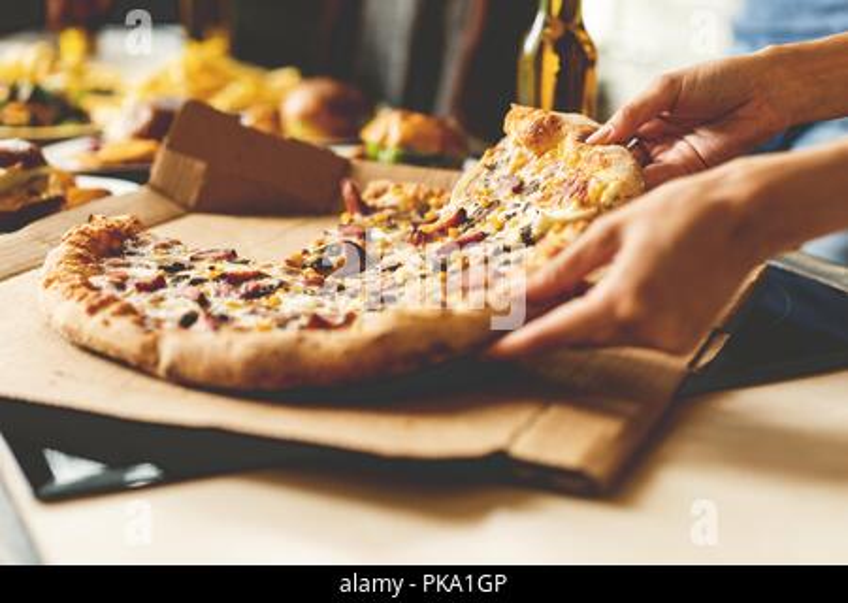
Which is greater in size, the pizza at column 342, row 272 or the burger at column 413, row 140?
A) the pizza B) the burger
A) the pizza
